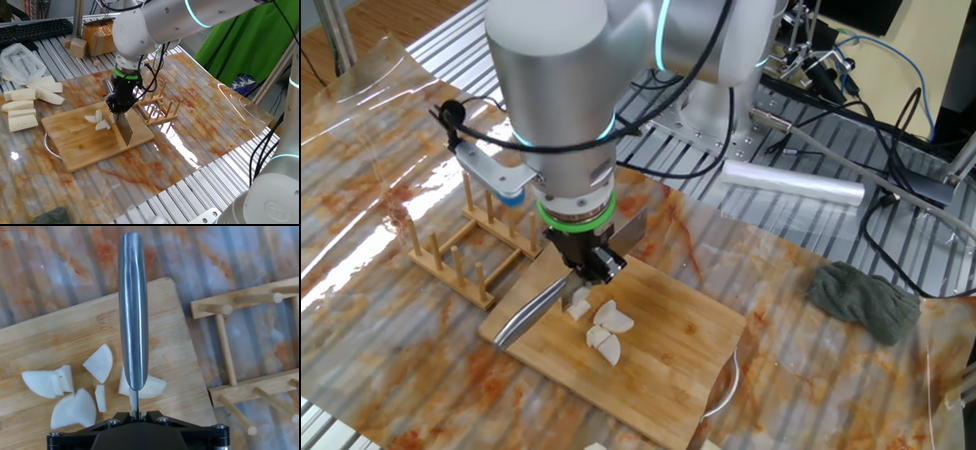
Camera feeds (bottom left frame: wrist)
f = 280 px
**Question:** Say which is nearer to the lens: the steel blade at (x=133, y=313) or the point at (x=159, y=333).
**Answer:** The steel blade at (x=133, y=313).

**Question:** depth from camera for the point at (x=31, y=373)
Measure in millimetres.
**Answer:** 322 mm.

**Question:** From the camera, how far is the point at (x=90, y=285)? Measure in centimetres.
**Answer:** 34.1 cm.

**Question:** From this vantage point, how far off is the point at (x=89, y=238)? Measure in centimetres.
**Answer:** 33.6 cm.

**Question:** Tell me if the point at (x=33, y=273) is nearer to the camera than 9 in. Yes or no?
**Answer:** No.

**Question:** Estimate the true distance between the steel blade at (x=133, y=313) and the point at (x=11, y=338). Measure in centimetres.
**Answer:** 23.5 cm.

